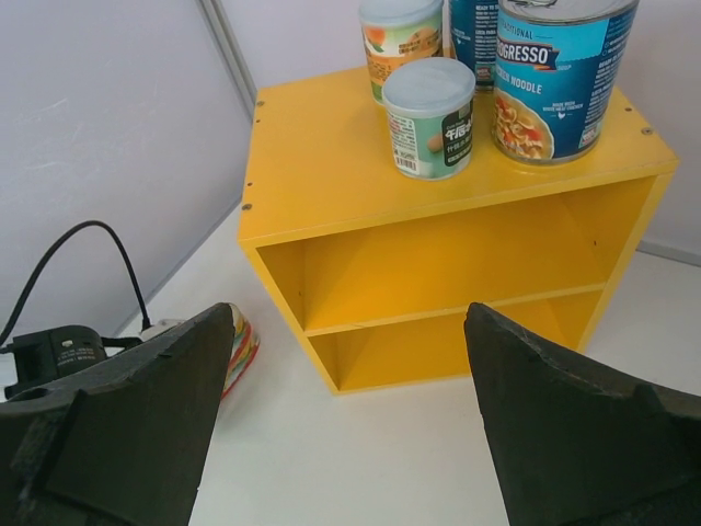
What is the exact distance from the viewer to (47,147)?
639 mm

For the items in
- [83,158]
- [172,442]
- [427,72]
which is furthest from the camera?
[83,158]

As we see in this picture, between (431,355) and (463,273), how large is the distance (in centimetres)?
18.9

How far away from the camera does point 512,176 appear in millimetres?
337

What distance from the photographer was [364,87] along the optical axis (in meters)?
0.457

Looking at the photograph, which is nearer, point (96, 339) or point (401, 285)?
point (96, 339)

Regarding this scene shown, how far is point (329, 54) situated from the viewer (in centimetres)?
73.4

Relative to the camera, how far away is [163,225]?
33.70 inches

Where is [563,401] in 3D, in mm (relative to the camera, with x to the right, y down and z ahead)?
(40, 27, 82)

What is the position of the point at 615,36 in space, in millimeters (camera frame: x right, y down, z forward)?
(161, -140, 262)

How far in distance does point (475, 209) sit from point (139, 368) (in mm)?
497

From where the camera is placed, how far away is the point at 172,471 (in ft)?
0.322

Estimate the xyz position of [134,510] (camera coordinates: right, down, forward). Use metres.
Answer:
(-0.043, 0.048, 0.082)

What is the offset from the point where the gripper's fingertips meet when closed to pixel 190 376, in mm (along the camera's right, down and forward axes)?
(-40, 12, -42)

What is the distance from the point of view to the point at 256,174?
0.398 metres

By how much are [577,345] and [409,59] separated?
415 millimetres

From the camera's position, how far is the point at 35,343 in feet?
1.154

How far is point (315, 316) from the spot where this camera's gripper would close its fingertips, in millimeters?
340

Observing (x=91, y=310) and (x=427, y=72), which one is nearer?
(x=427, y=72)

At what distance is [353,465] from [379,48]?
490mm

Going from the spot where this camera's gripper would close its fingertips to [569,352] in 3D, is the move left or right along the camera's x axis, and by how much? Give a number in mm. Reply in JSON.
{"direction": "right", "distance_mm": 52}

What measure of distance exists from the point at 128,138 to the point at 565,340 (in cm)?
77.4

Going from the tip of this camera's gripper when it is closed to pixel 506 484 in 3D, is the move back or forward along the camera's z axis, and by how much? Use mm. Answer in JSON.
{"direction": "back", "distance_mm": 37}

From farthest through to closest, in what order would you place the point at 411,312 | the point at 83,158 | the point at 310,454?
1. the point at 83,158
2. the point at 310,454
3. the point at 411,312

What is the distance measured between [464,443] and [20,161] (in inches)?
28.97

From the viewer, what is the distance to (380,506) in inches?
20.57

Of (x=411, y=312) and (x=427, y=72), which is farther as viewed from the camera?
(x=411, y=312)
